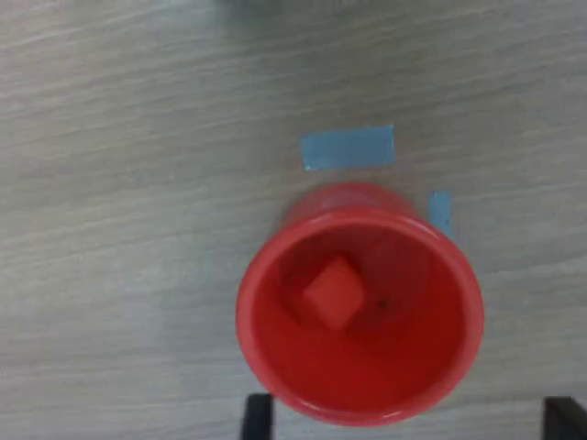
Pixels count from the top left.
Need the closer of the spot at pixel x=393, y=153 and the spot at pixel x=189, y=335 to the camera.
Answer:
The spot at pixel x=393, y=153, by the look of it.
